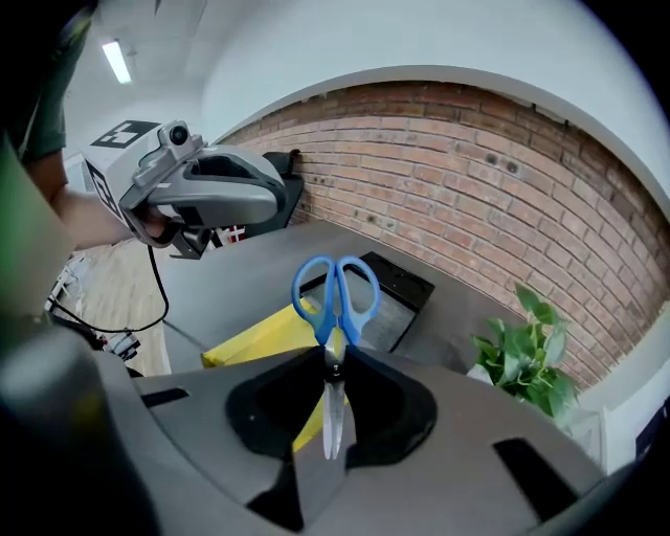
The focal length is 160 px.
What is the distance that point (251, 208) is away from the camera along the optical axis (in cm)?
9.0

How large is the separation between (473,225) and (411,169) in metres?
0.296

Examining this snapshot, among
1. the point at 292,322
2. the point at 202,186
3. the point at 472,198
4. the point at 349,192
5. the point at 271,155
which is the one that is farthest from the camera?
the point at 271,155

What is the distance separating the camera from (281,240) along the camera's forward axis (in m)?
0.615

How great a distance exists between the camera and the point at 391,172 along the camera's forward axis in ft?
1.796

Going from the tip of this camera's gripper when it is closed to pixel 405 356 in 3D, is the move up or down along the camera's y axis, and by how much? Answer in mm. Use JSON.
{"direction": "down", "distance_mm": 121}

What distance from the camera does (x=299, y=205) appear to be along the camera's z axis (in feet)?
3.208

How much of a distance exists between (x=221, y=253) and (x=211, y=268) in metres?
0.089

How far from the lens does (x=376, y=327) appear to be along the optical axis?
26.2cm

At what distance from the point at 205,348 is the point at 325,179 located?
2.770 ft

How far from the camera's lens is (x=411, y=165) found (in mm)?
486

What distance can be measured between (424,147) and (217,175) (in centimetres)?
62.8

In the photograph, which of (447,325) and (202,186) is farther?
(447,325)

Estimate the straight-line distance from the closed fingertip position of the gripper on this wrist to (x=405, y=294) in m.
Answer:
0.260

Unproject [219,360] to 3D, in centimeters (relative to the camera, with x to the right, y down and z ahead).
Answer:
(-19.7, 15.8, 21.3)

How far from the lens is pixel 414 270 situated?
20.86 inches

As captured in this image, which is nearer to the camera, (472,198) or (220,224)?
(220,224)

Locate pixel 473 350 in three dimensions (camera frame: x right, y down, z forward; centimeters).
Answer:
(32.8, 19.3, 27.7)

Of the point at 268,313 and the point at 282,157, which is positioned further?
the point at 282,157

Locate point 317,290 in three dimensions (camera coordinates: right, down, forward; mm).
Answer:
(-34, 45, 319)

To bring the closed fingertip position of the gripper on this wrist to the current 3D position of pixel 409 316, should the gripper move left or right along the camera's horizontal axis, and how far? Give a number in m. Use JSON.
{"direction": "right", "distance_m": 0.153}

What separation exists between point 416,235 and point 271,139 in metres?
1.193

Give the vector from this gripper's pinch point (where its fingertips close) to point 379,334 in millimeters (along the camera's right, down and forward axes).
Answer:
(83, 59, 145)

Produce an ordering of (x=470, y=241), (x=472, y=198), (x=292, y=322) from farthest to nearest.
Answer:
(x=470, y=241), (x=472, y=198), (x=292, y=322)

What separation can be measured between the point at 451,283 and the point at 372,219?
41.8 centimetres

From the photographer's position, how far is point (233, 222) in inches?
3.78

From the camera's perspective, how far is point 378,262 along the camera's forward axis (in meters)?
0.404
